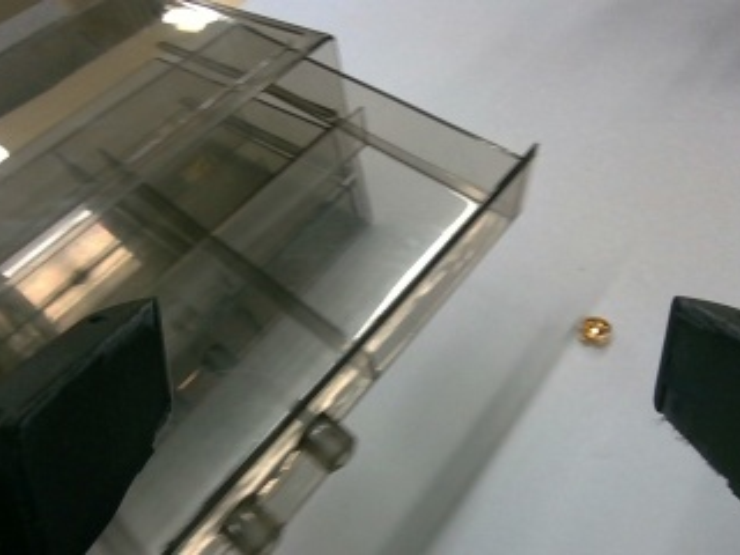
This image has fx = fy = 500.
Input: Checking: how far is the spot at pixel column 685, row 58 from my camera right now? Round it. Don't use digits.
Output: thirty-one centimetres
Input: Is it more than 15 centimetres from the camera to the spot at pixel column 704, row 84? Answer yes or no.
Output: yes
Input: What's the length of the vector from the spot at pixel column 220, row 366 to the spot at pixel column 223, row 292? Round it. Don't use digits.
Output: four centimetres
